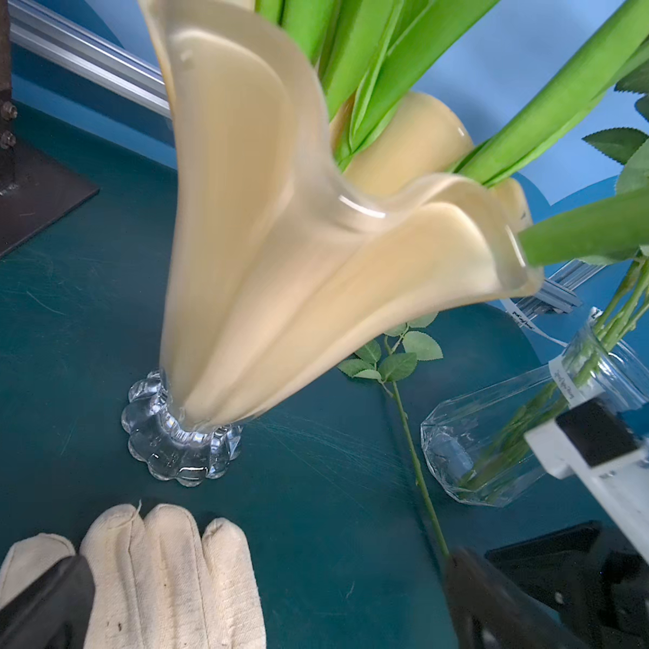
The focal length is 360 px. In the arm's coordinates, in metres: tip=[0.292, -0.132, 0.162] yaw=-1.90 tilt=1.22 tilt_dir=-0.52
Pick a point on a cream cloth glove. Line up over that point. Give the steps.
Cream cloth glove: at (177, 593)
Spot straight below the gripper: (146, 614)
Gap right in the picture ≈ 0.015 m
Gap up in the picture ≈ 0.011 m
Picture right, in the arm's axes = (cos(yaw), sin(yaw)) = (cos(-1.90), sin(-1.90)) = (-0.323, -0.946)
Picture up, in the arm's axes = (-sin(yaw), cos(yaw)) = (0.946, -0.323)
Move = gap right × picture right + gap up × picture up = 0.015 × (-0.323, -0.946) + 0.011 × (0.946, -0.323) = (0.006, -0.018) m
New position = tip + move = (0.292, -0.132) + (0.006, -0.018) = (0.298, -0.150) m
Length of the move = √(0.006² + (-0.018)²) = 0.019 m
Lined up already (within 0.02 m)? 0.019 < 0.02, so yes
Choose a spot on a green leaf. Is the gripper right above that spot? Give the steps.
Green leaf: at (397, 366)
Spot straight below the gripper: (146, 614)
Gap right in the picture ≈ 0.225 m
Gap up in the picture ≈ 0.222 m
Picture right, in the arm's axes = (cos(yaw), sin(yaw)) = (cos(-1.90), sin(-1.90)) = (-0.323, -0.946)
Picture up, in the arm's axes = (-sin(yaw), cos(yaw)) = (0.946, -0.323)
Move = gap right × picture right + gap up × picture up = 0.225 × (-0.323, -0.946) + 0.222 × (0.946, -0.323) = (0.137, -0.285) m
New position = tip + move = (0.292, -0.132) + (0.137, -0.285) = (0.429, -0.417) m
Length of the move = √(0.137² + (-0.285)²) = 0.316 m
Lined up (within 0.02 m)? 0.316 ≥ 0.02, so no
